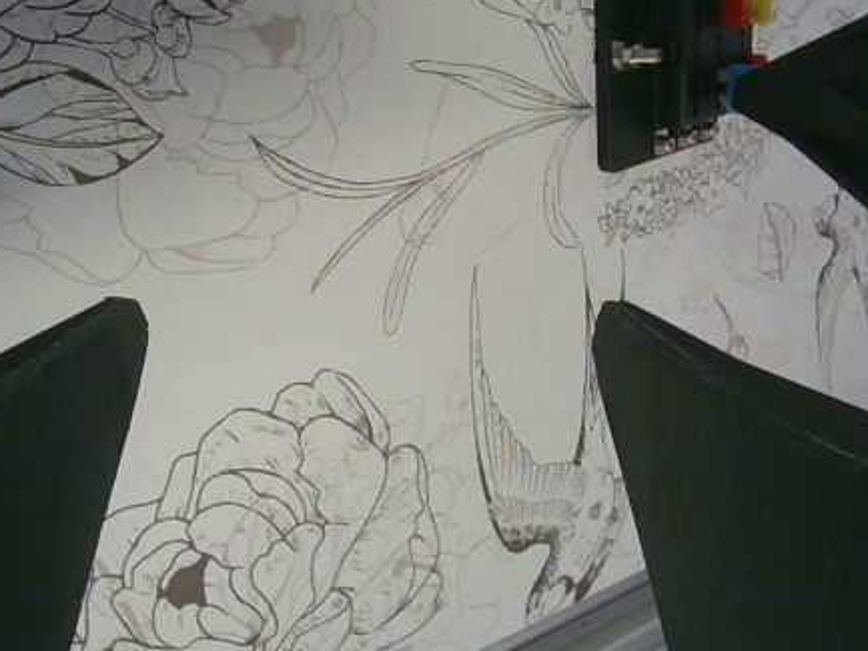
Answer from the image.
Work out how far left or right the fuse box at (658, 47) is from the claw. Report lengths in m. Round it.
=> 0.11 meters to the right
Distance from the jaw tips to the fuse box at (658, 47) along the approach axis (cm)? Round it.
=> About 14 centimeters
